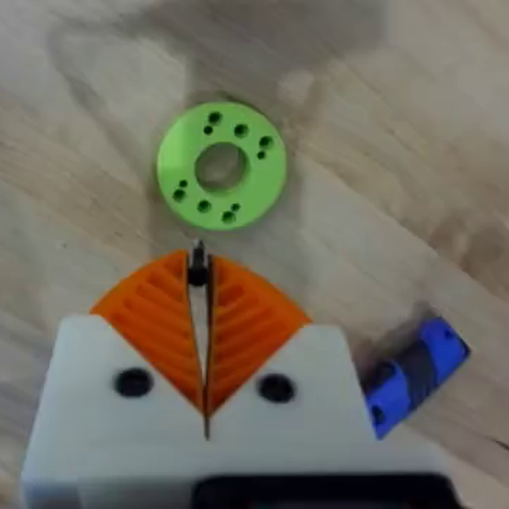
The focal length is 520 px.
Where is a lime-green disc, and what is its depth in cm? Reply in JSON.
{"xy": [217, 122], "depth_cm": 34.3}
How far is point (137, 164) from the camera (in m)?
0.363
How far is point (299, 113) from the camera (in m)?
0.358
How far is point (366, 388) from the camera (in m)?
0.412
